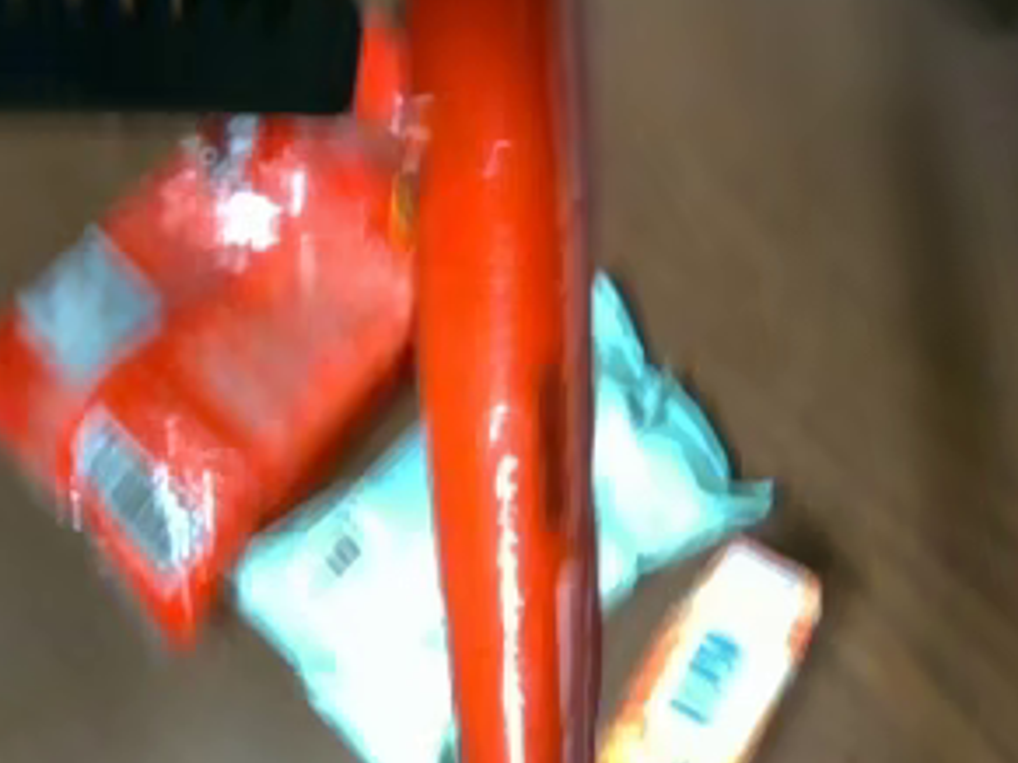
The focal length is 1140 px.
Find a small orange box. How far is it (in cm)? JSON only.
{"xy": [722, 663], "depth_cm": 26.0}
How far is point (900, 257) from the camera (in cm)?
33.6
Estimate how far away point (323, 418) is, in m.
0.299
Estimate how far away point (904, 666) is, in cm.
31.0
